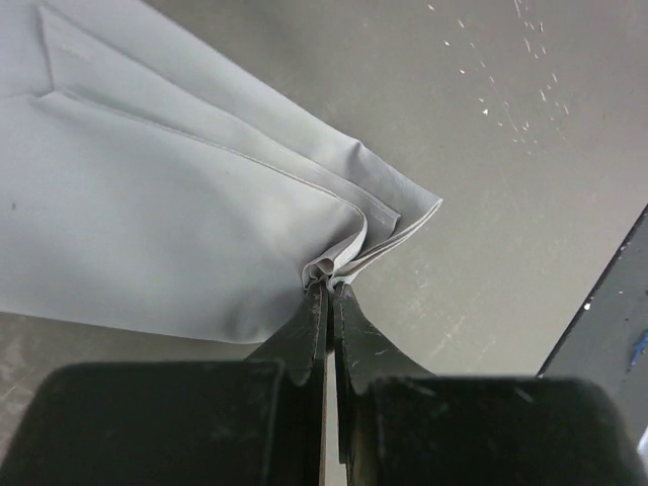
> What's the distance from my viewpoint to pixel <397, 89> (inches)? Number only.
6.4
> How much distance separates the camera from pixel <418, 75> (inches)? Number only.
6.5
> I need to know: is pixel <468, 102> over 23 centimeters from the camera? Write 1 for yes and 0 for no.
0
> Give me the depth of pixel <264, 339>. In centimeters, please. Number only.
14.4
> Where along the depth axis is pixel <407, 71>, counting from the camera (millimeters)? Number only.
163
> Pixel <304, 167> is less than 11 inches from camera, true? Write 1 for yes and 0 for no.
1
